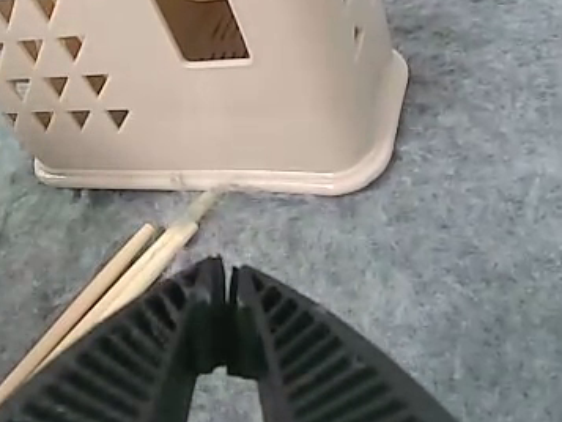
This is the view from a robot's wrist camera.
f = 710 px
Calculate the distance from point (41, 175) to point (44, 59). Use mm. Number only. 69
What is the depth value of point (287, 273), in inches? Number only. 9.0
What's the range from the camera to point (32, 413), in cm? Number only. 9.1
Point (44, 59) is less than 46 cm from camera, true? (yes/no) Yes
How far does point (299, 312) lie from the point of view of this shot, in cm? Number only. 11.6
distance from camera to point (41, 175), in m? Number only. 0.280
